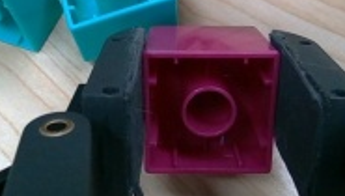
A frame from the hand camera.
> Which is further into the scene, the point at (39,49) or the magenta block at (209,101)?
The point at (39,49)
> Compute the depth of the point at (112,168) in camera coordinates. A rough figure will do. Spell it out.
Eight centimetres
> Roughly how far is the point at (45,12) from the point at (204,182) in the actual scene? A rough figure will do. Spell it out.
Seven centimetres
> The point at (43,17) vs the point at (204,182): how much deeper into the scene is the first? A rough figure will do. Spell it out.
Two centimetres
